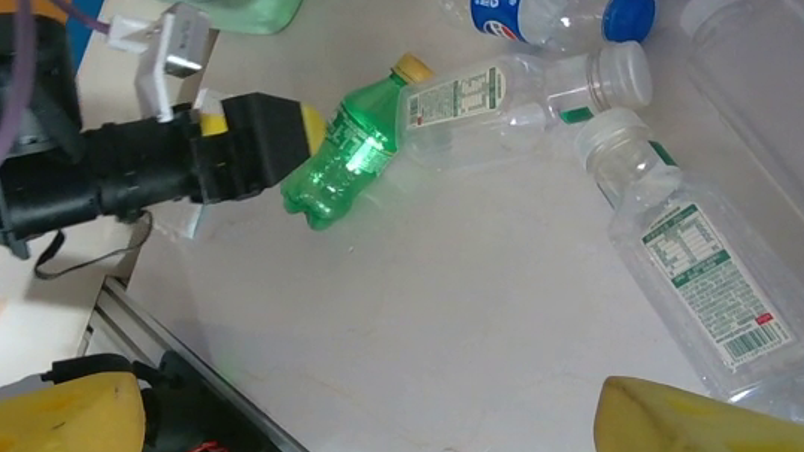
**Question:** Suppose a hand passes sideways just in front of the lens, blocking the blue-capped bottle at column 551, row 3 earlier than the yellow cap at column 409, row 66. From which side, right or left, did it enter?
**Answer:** right

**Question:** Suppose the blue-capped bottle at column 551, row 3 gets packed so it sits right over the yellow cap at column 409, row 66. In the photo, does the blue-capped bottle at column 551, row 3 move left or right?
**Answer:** left

